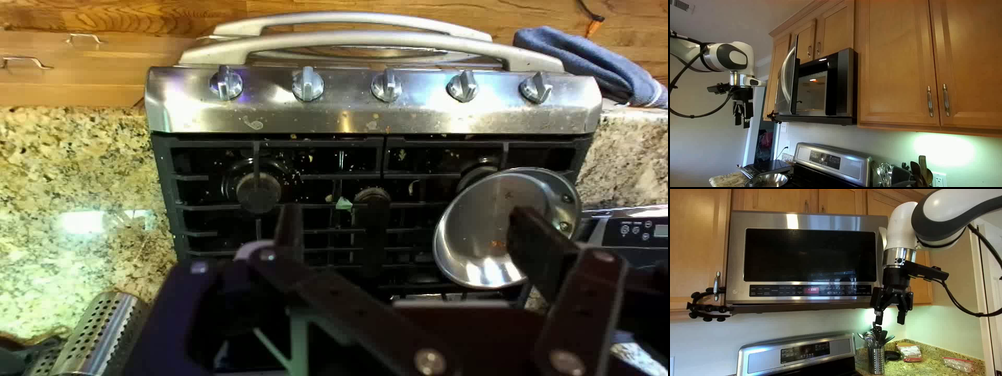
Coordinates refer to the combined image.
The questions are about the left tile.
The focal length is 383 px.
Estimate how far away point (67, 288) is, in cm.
77.0
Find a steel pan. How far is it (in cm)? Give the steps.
Location: (495, 229)
Edges: (448, 277), (558, 176)
Span in the image = √((558 - 448)² + (277 - 176)²) = 149 px
Actual span ≈ 27.0 cm
Depth = focal length · actual span / span in the image = 383 · 27.0 / 149 = 69.4 cm
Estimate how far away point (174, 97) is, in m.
0.585
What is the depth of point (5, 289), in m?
0.757
